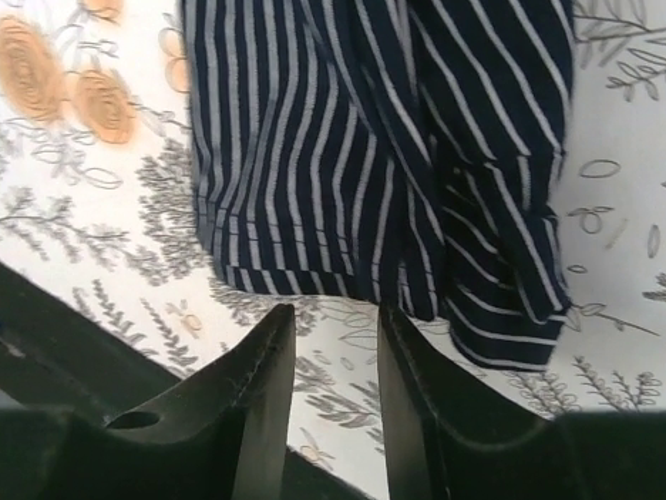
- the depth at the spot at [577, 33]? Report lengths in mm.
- 120 millimetres
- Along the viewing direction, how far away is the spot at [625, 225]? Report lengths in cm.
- 13.3 centimetres
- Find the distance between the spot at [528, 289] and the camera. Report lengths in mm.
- 126 millimetres
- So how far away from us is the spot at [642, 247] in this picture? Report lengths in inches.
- 5.2 inches
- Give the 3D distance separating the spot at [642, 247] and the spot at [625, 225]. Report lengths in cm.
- 0.7 centimetres
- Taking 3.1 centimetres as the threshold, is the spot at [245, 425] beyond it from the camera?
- Yes
